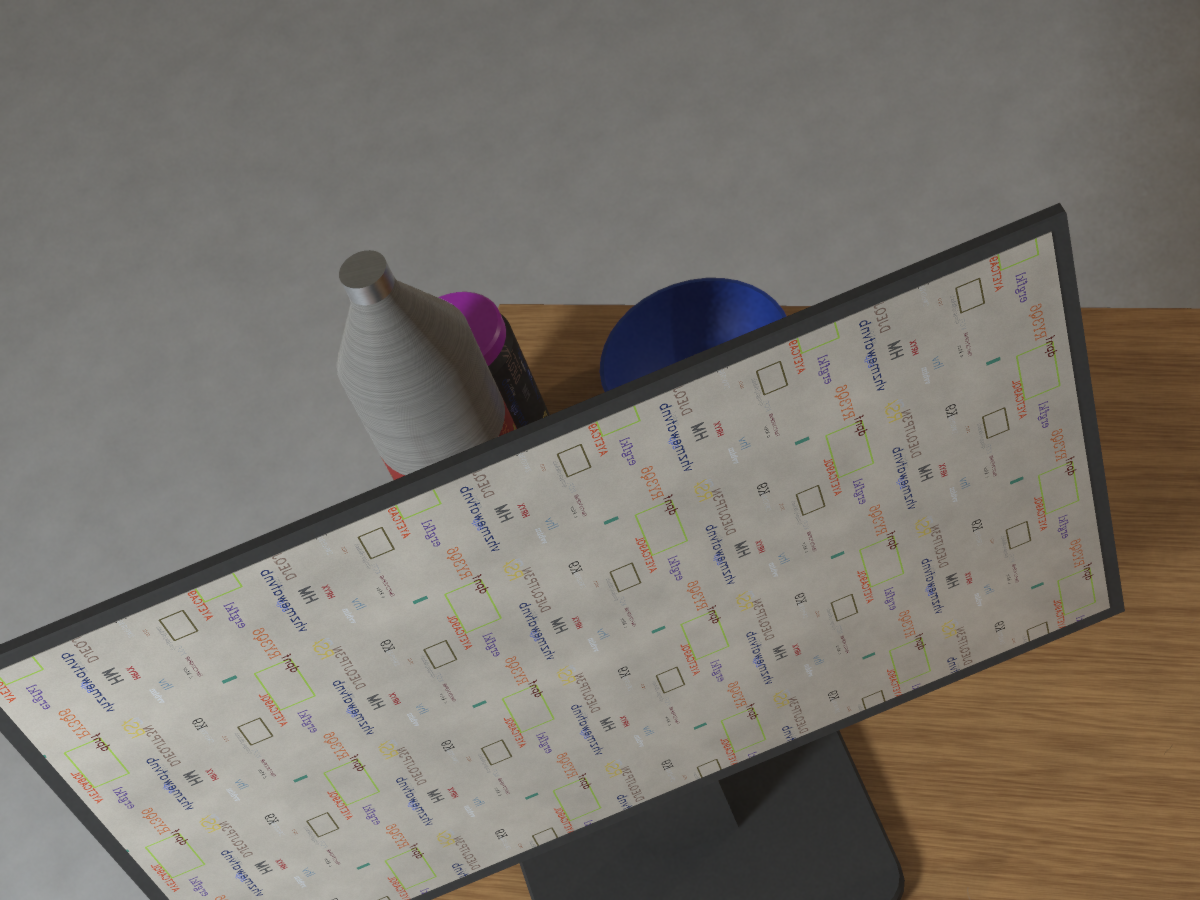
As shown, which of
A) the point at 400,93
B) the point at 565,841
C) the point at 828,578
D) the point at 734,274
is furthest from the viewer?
the point at 400,93

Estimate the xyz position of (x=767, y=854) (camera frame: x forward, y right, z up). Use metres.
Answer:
(1.478, 0.103, -0.250)

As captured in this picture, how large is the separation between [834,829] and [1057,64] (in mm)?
1404

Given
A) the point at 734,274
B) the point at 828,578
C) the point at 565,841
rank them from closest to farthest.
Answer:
the point at 828,578
the point at 565,841
the point at 734,274

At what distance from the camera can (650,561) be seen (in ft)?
4.105

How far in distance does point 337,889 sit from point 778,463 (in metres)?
0.385

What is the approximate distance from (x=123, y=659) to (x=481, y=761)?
24.1 centimetres

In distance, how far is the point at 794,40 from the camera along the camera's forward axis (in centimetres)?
278.7

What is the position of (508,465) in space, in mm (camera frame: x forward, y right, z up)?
(1162, -44, -8)

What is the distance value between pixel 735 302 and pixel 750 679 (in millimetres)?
428

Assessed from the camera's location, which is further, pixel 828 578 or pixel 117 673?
pixel 828 578

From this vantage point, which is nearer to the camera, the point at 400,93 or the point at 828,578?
the point at 828,578

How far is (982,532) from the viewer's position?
1.323 m

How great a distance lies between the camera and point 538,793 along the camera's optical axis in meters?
1.379

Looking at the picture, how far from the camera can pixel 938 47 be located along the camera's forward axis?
8.929 feet

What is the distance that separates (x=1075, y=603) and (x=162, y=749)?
0.535 meters

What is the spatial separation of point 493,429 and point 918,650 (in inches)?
12.53

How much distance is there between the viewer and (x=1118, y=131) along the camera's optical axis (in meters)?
2.579

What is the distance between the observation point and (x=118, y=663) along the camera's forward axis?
1.182 m

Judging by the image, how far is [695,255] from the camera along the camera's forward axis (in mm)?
2626

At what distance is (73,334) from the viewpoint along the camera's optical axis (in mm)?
2797

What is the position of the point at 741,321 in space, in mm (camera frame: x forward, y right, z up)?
(1721, 102, 92)
